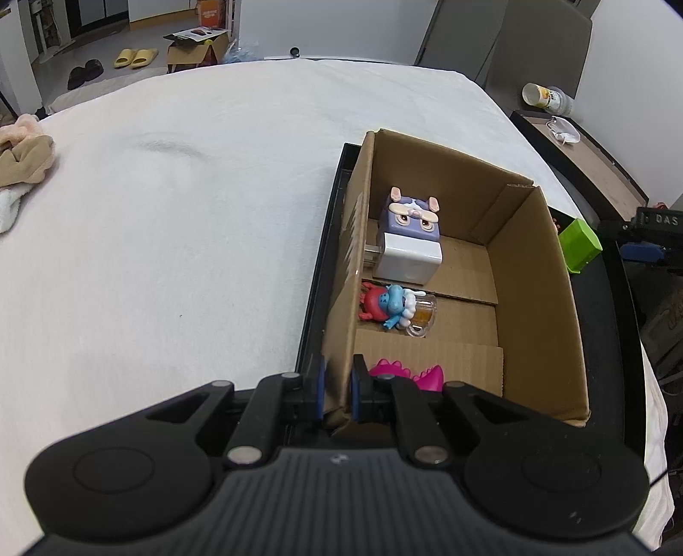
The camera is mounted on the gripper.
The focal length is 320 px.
How far does pixel (212, 50) lie from the point of view of this shot? (in inches) No need to be exact. Tell me briefly. Answer: Around 39 inches.
How far does pixel (140, 259) lie from the point of view of this shot? (in inches) No need to be exact. Tell me briefly. Answer: Around 9 inches.
How far does pixel (348, 151) lie from the point of view of this shot? (in inches) No need to be exact. Tell me briefly. Answer: Around 12 inches.
How far does pixel (443, 93) lie from the point of view of this shot? (in inches) No need to be exact. Tell me briefly. Answer: Around 19 inches.
How far does pixel (341, 74) lie from the point of view of this shot? (in inches) No need to be exact. Tell me briefly. Answer: Around 17 inches.
